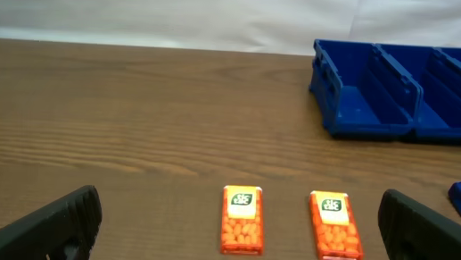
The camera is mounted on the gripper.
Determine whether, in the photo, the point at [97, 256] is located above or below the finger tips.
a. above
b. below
b
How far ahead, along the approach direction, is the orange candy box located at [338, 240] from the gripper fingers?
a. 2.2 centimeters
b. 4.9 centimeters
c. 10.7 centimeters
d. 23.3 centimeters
c
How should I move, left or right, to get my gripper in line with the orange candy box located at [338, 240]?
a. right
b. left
a
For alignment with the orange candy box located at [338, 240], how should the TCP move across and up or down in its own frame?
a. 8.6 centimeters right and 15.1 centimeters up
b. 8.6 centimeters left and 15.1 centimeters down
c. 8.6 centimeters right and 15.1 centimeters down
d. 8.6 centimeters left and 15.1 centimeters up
c
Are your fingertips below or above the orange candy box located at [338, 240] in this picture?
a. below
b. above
b
